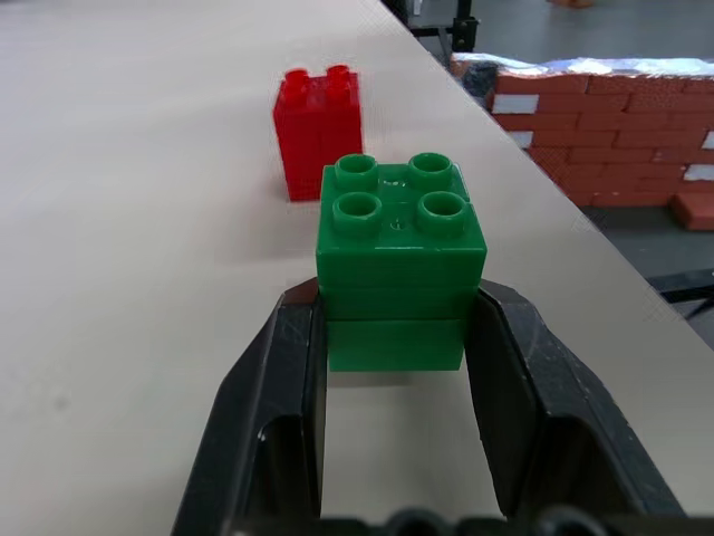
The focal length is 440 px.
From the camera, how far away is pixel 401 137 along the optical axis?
0.655 ft

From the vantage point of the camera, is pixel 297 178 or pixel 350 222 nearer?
pixel 350 222

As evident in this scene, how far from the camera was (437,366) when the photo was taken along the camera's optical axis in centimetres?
9.9

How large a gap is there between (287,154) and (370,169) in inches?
2.37

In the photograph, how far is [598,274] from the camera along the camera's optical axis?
0.133 m

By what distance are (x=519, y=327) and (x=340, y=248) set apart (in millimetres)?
35

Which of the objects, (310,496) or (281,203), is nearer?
(310,496)

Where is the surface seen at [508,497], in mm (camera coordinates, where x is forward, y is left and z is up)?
(71, -25, -37)

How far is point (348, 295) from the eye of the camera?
3.51 inches

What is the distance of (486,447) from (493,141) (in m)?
0.150

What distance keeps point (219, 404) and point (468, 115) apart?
0.193 m

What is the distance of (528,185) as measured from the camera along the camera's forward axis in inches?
6.69

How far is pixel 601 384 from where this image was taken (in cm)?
6.5

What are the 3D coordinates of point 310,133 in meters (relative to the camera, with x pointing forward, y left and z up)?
(0.145, 0.015, 0.045)

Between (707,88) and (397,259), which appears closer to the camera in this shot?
(397,259)

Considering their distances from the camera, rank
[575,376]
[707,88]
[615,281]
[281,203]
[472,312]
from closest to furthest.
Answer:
[575,376] → [472,312] → [615,281] → [281,203] → [707,88]

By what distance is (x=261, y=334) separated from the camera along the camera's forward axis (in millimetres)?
76

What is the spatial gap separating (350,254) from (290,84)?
92mm

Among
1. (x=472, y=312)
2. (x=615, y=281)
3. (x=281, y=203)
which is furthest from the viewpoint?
(x=281, y=203)

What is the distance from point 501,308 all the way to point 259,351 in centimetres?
4.3

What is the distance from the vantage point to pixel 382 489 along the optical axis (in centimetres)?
8.5

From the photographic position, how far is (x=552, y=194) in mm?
164

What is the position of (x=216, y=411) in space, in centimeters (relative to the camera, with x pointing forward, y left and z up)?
(6.4, 2.0, -2.1)
